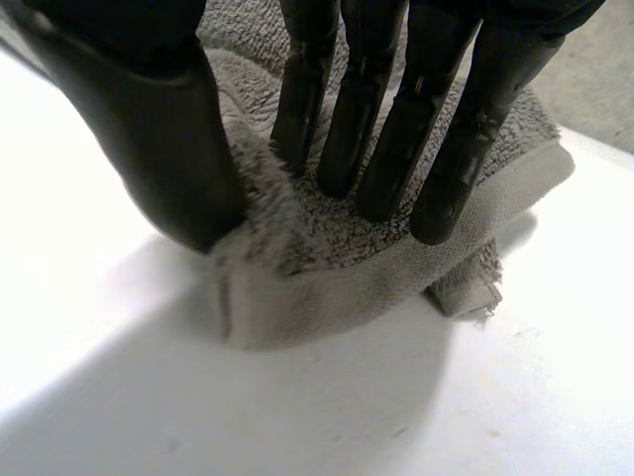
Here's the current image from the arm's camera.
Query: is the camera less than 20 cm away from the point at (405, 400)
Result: Yes.
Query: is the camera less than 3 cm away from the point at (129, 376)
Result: No.
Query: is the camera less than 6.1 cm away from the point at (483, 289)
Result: No.
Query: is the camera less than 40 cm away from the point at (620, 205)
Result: Yes.
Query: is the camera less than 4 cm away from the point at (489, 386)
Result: No.
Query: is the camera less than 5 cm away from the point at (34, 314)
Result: No.
